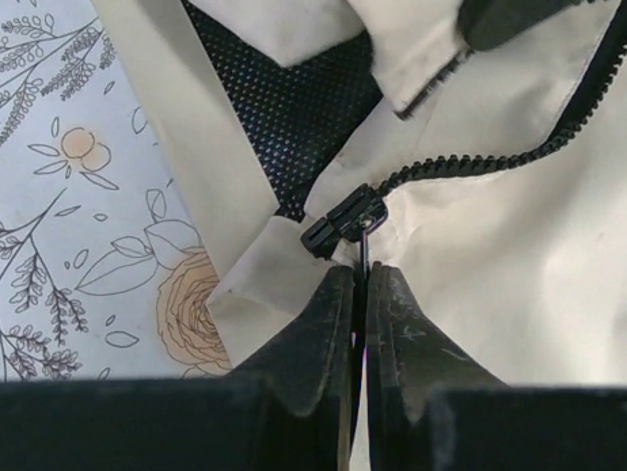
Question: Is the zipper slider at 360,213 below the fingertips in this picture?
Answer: No.

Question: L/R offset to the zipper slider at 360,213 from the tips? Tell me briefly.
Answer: Approximately 2mm to the left.

